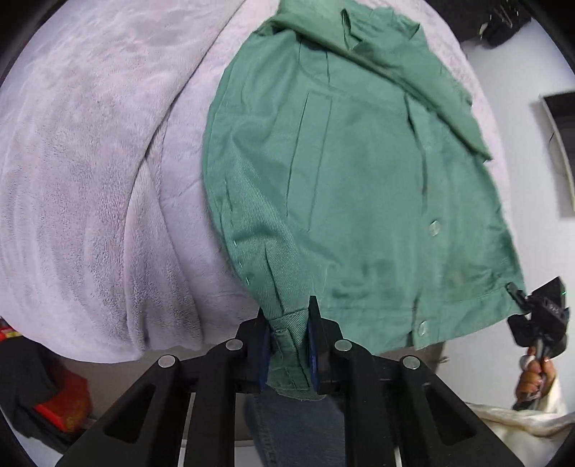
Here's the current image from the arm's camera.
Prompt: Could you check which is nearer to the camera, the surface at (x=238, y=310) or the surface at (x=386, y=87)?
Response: surface at (x=238, y=310)

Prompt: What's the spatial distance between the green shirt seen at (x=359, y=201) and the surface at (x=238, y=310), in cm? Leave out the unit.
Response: 12.0

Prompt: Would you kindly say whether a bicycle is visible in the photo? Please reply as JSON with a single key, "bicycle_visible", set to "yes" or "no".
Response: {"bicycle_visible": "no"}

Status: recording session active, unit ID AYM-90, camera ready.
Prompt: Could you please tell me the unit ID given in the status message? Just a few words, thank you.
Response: AYM-90

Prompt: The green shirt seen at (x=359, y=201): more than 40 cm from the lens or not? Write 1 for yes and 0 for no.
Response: 0

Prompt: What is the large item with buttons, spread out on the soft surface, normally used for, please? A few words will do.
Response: Wearing as clothing

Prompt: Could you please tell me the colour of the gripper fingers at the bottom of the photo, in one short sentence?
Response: The gripper fingers are black.

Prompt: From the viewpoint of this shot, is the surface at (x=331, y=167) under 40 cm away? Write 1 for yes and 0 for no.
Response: 1

